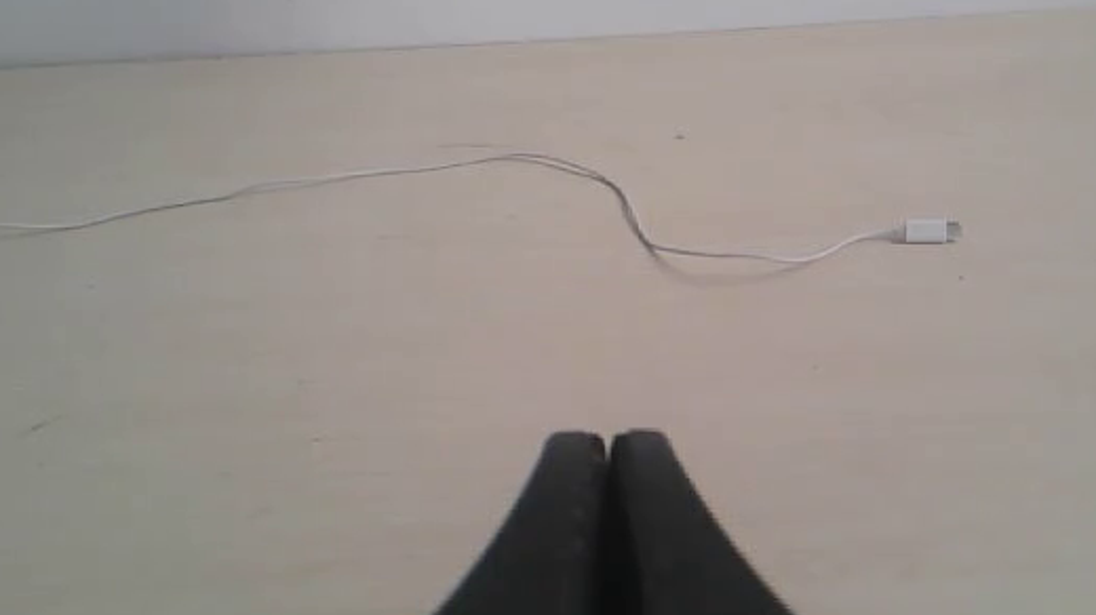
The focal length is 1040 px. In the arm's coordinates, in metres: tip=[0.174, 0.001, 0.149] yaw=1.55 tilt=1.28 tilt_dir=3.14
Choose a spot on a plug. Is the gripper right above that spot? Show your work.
Plug: pixel (926, 230)
Spot straight below the gripper: below the picture
Gap right in the picture ≈ 0.148 m
Gap up in the picture ≈ 0.312 m
Picture right, in the arm's axes = (cos(yaw), sin(yaw)) = (cos(1.55), sin(1.55)) = (0.021, 1.000)
Picture up, in the arm's axes = (-sin(yaw), cos(yaw)) = (-1.000, 0.021)
Move = gap right * picture right + gap up * picture up = 0.148 * (0.021, 1.000) + 0.312 * (-1.000, 0.021) = (-0.309, 0.155) m
New position = tip + move = (0.174, 0.001) + (-0.309, 0.155) = (-0.135, 0.156) m
Distance to move = sqrt((-0.309)^2 + 0.155^2) = 0.346 m
Lined up (within 0.02 m)? 0.346 >= 0.02, so no
